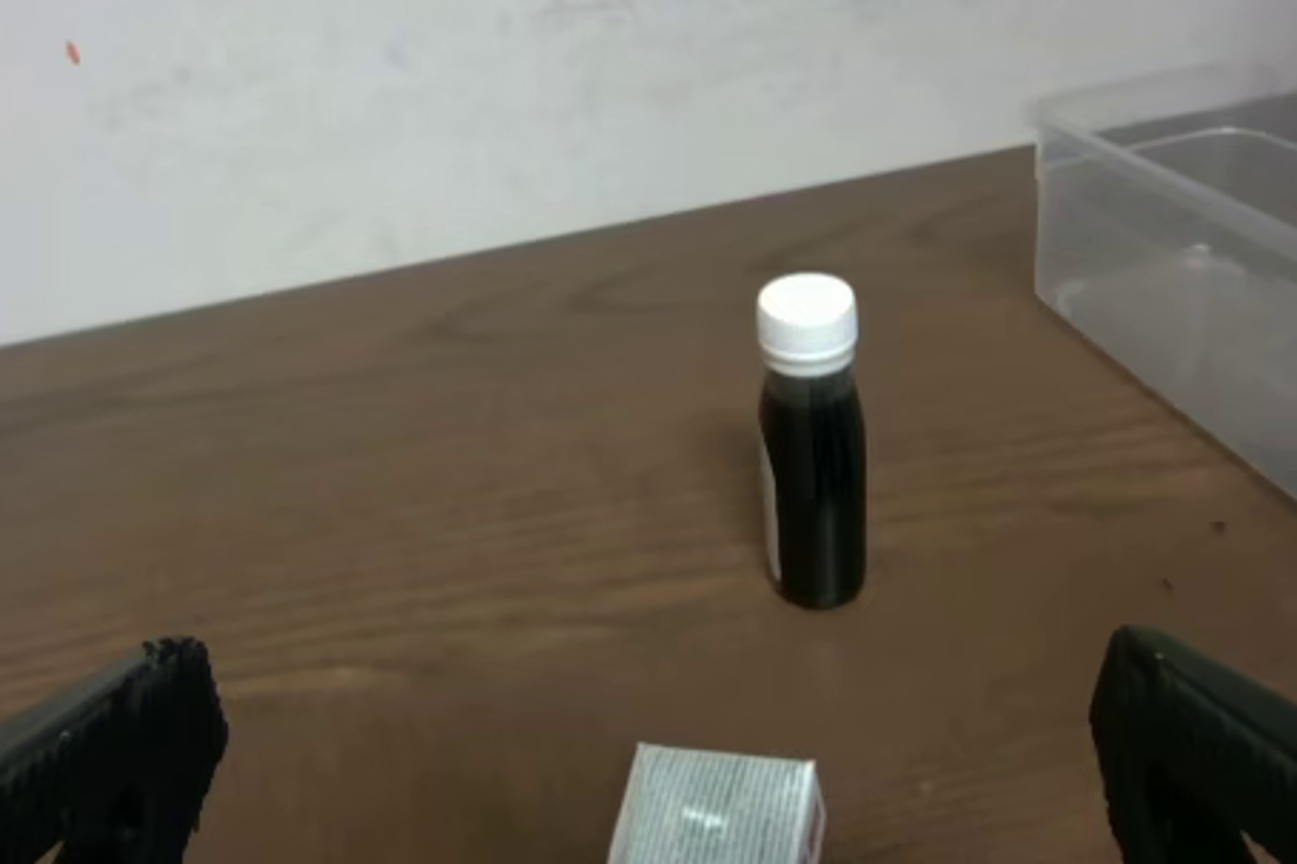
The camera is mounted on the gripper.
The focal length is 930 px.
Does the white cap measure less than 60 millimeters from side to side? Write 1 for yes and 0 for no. 1
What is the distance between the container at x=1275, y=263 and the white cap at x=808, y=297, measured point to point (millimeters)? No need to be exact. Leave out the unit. 168
